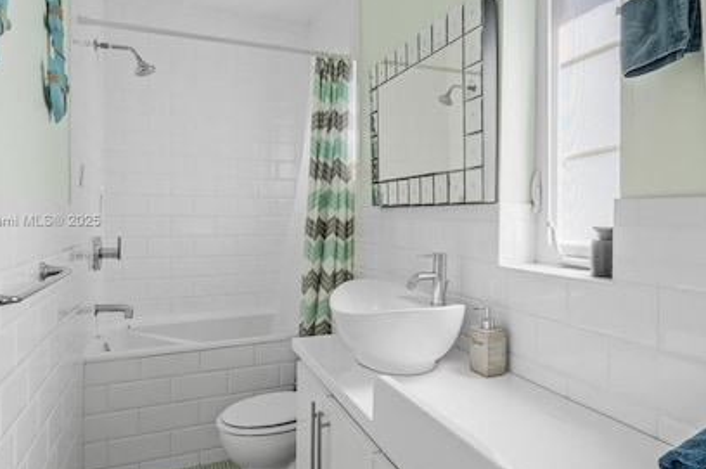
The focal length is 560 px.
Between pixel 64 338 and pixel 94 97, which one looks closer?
pixel 64 338

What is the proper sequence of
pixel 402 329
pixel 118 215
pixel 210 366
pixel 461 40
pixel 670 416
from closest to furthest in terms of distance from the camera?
pixel 670 416
pixel 402 329
pixel 461 40
pixel 210 366
pixel 118 215

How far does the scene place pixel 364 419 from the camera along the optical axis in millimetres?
1365

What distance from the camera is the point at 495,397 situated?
4.38 feet

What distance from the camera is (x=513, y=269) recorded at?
5.07 ft

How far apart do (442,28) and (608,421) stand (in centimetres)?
141

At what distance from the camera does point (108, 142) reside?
3723mm

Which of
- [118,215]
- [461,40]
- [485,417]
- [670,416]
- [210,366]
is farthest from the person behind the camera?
[118,215]

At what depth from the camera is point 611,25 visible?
1.34 meters

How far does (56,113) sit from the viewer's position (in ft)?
6.80

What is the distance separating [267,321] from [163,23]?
81.2 inches

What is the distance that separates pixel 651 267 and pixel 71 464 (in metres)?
2.42

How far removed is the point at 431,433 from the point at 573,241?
762mm

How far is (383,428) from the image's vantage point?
1.23m

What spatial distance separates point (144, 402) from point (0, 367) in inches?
64.3

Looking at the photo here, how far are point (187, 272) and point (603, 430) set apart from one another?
3262 mm

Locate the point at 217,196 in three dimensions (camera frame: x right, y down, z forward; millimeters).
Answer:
(-900, -262, 3979)

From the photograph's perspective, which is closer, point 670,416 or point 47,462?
point 670,416

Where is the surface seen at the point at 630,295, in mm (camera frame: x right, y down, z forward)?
(580, 127, 1100)

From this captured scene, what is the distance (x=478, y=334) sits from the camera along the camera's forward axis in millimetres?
1538

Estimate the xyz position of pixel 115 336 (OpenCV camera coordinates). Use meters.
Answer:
(-1.37, 0.60, 3.53)

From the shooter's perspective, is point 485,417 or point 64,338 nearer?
point 485,417

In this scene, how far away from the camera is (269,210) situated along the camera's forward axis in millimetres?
4104
